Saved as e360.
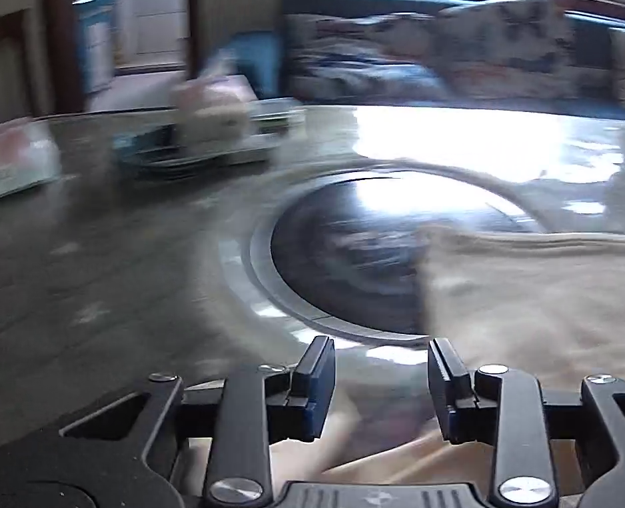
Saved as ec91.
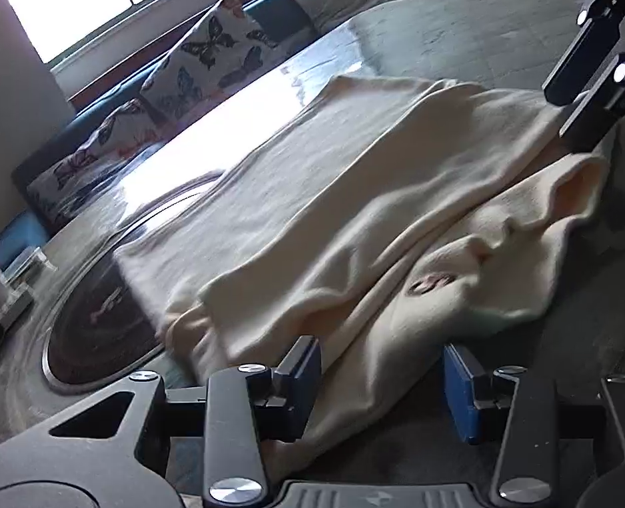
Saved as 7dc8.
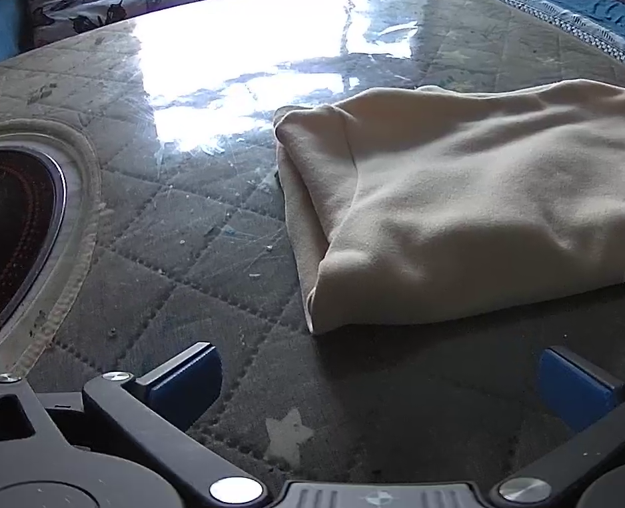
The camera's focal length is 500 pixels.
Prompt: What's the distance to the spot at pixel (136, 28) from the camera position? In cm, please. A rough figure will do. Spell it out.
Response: Forty-eight centimetres

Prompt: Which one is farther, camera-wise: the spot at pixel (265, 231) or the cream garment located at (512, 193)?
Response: The spot at pixel (265, 231)

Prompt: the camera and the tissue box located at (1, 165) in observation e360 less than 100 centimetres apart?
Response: Yes

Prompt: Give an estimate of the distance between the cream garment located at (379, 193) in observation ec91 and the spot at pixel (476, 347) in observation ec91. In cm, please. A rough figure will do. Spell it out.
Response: Eleven centimetres

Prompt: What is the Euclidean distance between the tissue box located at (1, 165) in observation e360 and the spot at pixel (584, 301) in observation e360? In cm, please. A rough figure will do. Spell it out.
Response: Fifty-five centimetres

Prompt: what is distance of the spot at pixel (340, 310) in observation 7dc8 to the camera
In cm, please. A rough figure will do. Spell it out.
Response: Seventeen centimetres

